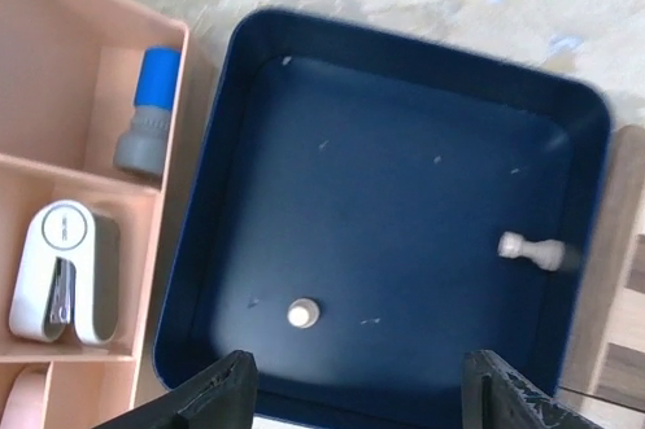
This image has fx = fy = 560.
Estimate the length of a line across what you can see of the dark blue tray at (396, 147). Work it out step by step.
Physical size ≈ 19.0 cm
Edges: (194, 192), (578, 283)
Apparent size = √((578 - 194)² + (283 - 192)²) = 395 px
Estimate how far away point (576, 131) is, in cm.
29.8
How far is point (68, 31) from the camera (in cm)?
26.5
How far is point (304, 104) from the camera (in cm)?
30.8
